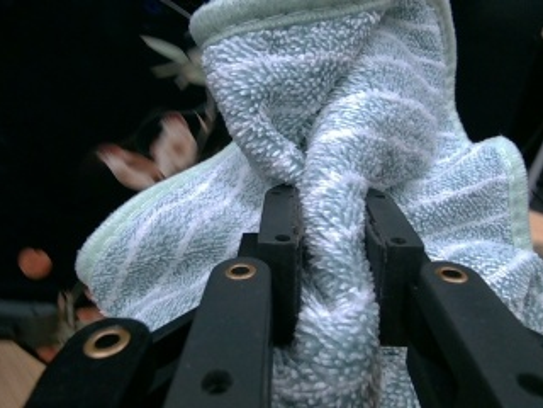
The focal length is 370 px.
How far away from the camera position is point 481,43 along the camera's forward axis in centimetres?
139.7

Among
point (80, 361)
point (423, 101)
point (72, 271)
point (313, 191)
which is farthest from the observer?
point (72, 271)

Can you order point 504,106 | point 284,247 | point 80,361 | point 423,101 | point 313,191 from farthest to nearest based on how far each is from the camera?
point 504,106 → point 423,101 → point 313,191 → point 284,247 → point 80,361

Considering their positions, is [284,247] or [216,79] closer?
[284,247]

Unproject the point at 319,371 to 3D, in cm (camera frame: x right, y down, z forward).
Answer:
(1.0, 3.5, 7.5)

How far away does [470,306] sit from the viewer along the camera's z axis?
0.199 feet

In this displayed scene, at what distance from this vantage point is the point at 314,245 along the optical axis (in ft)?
0.296

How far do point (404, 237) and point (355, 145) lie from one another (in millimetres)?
34

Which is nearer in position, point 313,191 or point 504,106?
point 313,191

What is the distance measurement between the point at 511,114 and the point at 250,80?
1.567m

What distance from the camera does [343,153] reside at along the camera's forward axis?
0.334 feet

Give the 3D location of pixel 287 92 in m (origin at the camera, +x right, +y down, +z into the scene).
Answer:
(0.005, -0.033, 0.108)

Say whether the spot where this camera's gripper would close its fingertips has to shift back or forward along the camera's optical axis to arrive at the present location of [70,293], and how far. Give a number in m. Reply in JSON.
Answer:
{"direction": "forward", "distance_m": 0.118}

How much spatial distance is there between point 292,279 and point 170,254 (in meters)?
0.041

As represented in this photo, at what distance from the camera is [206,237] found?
0.103 metres

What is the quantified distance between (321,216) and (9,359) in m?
0.315

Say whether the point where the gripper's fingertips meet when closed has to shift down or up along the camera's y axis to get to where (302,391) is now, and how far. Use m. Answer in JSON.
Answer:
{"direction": "down", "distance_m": 0.030}

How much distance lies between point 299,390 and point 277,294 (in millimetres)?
20

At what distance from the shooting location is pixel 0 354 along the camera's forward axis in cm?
29.8

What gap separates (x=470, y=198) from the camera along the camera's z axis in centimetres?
11.7

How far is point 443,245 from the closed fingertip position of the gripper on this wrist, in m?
0.041

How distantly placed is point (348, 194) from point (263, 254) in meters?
0.032

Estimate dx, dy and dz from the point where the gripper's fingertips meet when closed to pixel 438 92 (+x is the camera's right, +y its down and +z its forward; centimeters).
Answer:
(4.8, -5.1, 2.4)

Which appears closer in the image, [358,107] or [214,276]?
[214,276]

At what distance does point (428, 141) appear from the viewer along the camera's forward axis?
125 millimetres

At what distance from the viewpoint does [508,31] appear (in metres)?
1.281

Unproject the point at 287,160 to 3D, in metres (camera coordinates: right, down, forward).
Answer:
(0.005, -0.012, 0.103)
